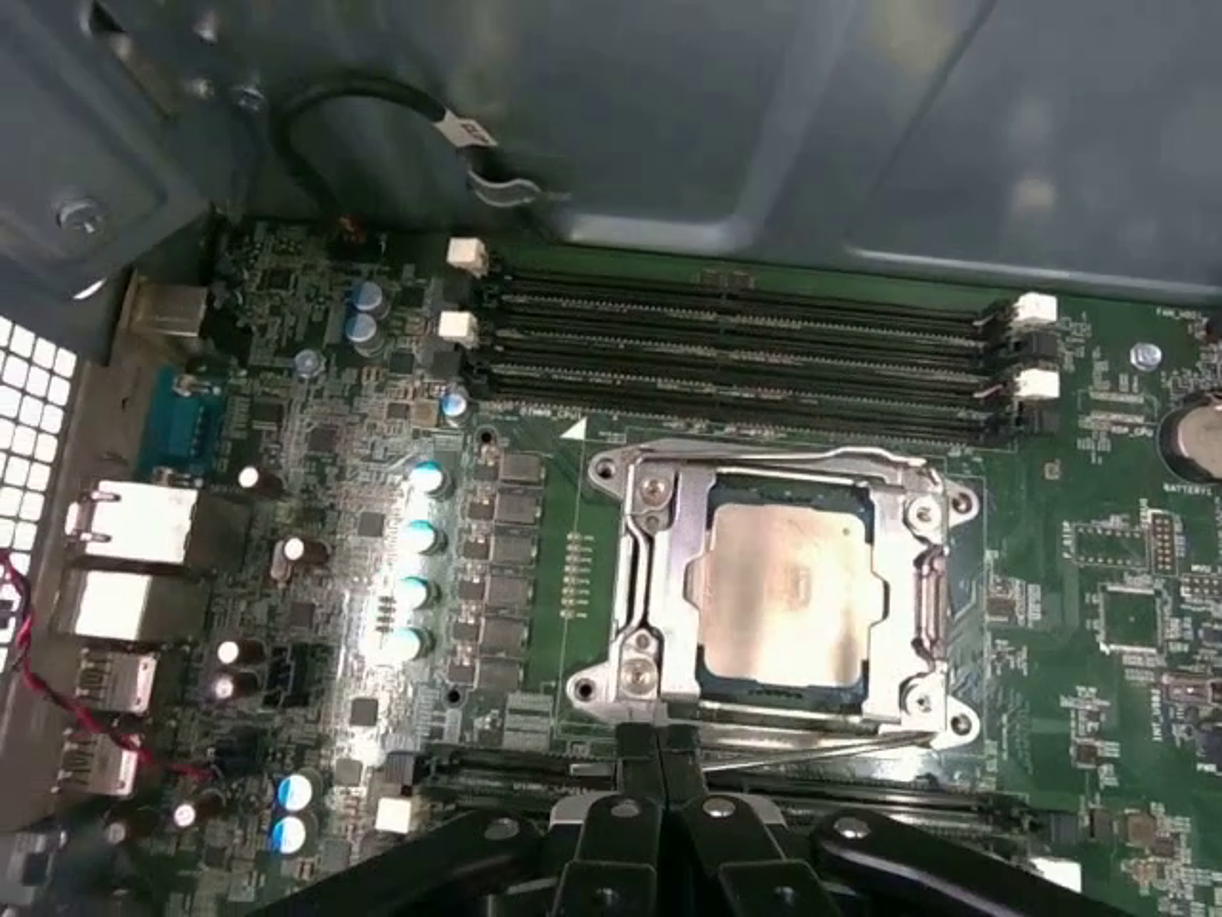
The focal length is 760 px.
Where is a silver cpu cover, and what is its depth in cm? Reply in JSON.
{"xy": [774, 593], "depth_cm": 18.6}
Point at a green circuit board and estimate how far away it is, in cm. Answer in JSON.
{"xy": [1083, 572], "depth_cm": 19.7}
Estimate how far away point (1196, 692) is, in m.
0.190
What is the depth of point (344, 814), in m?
0.179
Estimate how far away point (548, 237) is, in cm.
21.2
